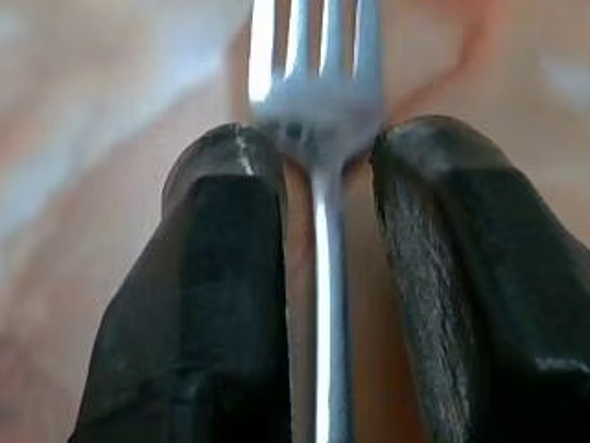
Question: What depth does the camera see the metal fork near (318, 109) at? (Unit: millimeters) Roughly is fine. Return JSON.
Answer: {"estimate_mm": 131}

Question: In the actual world, the spot at (288, 163) is how far from the spot at (233, 226)? (Unit: millimeters) Roughly is fine. Return JSON.
Answer: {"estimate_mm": 57}

Question: What is the depth value of the spot at (235, 100)? (Unit: millimeters) Roughly is fine. Return JSON.
Answer: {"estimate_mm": 128}

Question: Given the spot at (260, 143) and the spot at (233, 226), return the one closer to the camera. Return JSON.
Answer: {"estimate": "spot at (233, 226)"}

